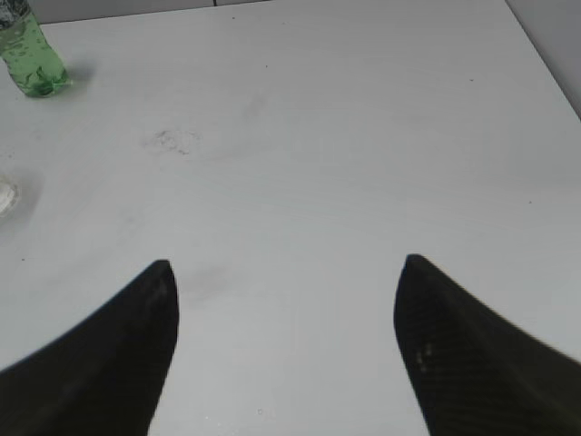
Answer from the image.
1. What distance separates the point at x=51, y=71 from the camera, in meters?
0.546 meters
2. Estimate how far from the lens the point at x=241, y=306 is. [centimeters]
36.1 centimeters
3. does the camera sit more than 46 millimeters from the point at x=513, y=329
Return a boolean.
True
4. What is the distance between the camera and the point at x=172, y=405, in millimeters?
320 millimeters
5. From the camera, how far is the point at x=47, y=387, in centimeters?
6.5 centimeters
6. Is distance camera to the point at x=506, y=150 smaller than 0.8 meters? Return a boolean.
True
